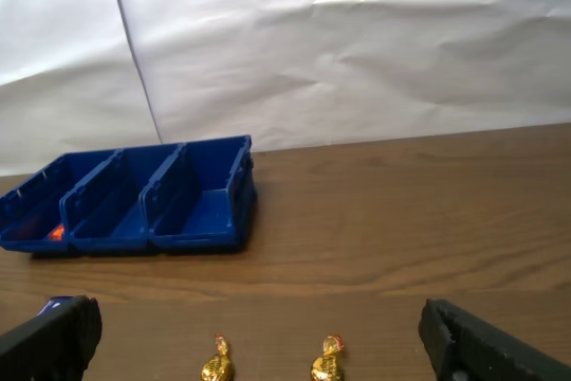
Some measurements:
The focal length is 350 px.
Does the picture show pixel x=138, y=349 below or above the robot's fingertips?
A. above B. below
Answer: B. below
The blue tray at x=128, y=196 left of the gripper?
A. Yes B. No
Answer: A. Yes
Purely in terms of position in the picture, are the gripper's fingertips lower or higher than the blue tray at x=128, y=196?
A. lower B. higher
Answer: A. lower
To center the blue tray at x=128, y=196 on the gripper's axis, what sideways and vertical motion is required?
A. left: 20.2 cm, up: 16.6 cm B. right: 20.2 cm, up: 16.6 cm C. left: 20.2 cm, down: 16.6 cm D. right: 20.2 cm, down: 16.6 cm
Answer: C. left: 20.2 cm, down: 16.6 cm
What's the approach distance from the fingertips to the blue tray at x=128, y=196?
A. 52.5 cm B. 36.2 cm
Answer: B. 36.2 cm
